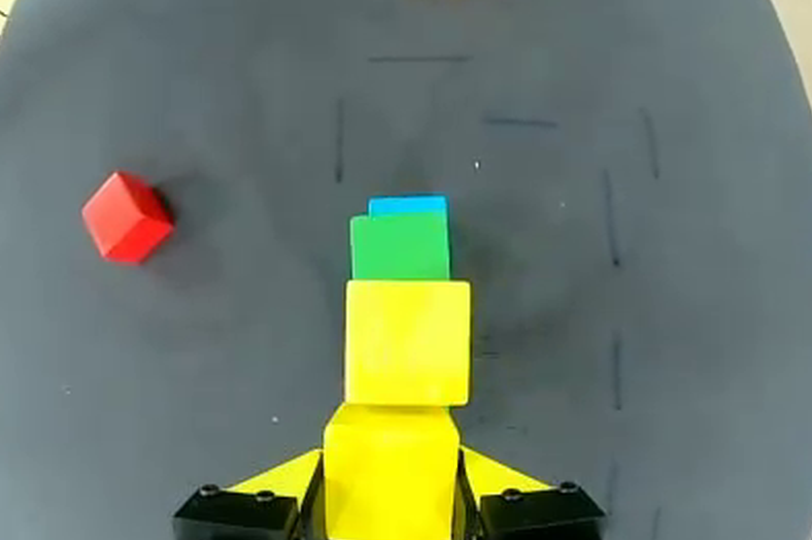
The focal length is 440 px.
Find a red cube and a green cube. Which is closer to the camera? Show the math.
Red cube: pixel (128, 219), depth ≈ 16.4 cm
Green cube: pixel (394, 248), depth ≈ 13.5 cm
Compare the depths: 13.5 < 16.4
Closer: green cube
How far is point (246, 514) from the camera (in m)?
0.070
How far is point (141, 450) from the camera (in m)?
0.190
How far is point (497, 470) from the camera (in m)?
0.091
